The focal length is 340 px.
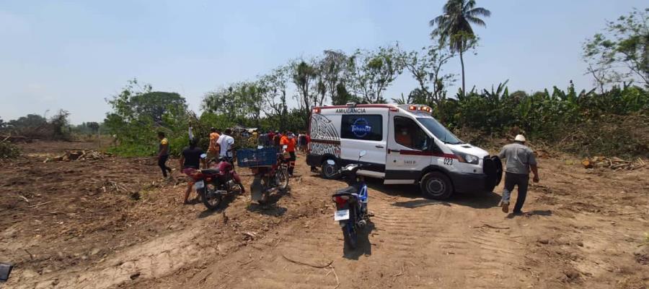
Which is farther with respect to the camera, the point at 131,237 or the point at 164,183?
the point at 164,183

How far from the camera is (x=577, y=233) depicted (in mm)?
5461

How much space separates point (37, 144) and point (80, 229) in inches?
1100

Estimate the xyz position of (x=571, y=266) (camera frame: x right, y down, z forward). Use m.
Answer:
(3.24, 1.59, 4.46)

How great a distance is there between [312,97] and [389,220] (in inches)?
1223

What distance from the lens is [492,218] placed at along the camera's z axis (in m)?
6.25

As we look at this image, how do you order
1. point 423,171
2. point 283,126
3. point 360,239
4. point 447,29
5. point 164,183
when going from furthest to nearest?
point 283,126, point 447,29, point 164,183, point 423,171, point 360,239

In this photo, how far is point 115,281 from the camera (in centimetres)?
485

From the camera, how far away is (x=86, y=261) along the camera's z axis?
5602 millimetres

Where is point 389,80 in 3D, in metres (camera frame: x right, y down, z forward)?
(5.85, -5.79, 30.84)

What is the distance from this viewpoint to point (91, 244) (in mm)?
6188

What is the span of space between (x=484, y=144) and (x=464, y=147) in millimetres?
11142

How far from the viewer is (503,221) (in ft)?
20.0

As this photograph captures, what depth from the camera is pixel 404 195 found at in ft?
26.7

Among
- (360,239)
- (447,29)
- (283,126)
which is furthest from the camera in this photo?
(283,126)

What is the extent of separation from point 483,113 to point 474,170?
13202mm

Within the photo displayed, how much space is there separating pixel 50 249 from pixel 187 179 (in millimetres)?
4147

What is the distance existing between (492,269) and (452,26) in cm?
3049

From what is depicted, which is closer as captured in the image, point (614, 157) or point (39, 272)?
point (39, 272)

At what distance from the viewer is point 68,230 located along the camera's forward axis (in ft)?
22.5

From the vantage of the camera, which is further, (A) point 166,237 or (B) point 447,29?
(B) point 447,29

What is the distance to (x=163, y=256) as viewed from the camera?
5.36 metres

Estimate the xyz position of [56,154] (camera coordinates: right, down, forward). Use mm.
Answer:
(-15561, 565, 19750)
